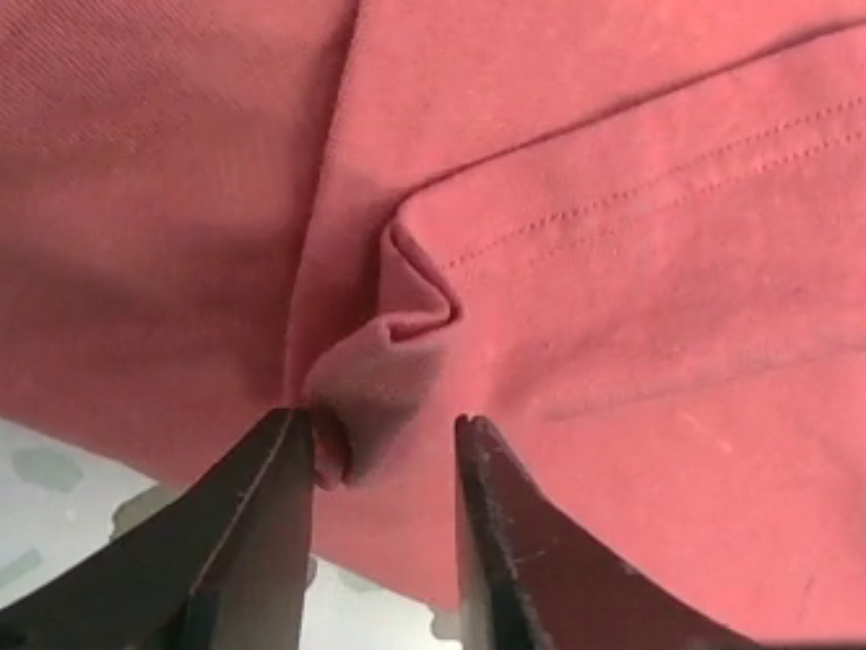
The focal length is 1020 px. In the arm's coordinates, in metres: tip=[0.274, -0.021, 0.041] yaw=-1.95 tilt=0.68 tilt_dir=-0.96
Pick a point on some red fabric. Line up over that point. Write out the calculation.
Red fabric: at (687, 58)
Going straight down, the gripper lands at: (355, 404)
Error right in the image ~ 0.068 m
Error up in the image ~ 0.050 m
Image right, in the arm's axes = (cos(yaw), sin(yaw)) = (cos(-1.95), sin(-1.95)) = (-0.370, -0.929)
Image up, in the arm's axes = (-sin(yaw), cos(yaw)) = (0.929, -0.370)
Move = error right * image right + error up * image up = 0.068 * (-0.370, -0.929) + 0.050 * (0.929, -0.370) = (0.021, -0.082) m
Goal = tip + move = (0.274, -0.021) + (0.021, -0.082) = (0.295, -0.103) m
Distance to move = sqrt(0.021**2 + (-0.082)**2) = 0.085 m
Lined up already (within 0.02 m)? 0.085 >= 0.02, so no
